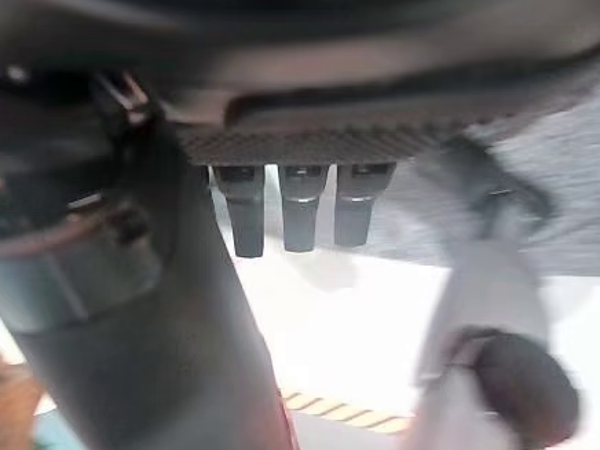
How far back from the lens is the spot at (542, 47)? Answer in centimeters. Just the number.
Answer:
5.7
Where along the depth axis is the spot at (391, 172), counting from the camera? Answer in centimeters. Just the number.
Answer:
12.2
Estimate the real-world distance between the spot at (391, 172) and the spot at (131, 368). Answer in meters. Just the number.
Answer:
0.088
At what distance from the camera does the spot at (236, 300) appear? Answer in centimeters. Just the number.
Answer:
7.1
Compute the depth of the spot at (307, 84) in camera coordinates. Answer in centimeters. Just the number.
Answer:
5.7
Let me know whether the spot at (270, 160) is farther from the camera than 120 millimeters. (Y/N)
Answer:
N
